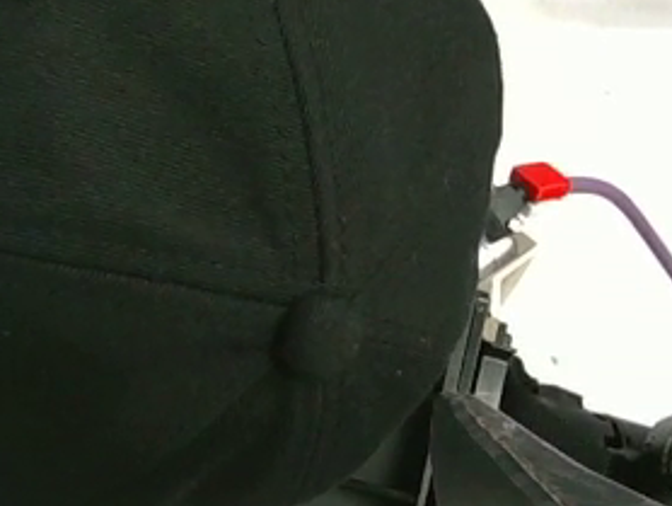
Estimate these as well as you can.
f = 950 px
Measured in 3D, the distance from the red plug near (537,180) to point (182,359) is 263 millimetres.
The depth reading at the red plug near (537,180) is 395 millimetres.
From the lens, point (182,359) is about 159 millimetres away.
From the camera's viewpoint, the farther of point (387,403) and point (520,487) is point (387,403).
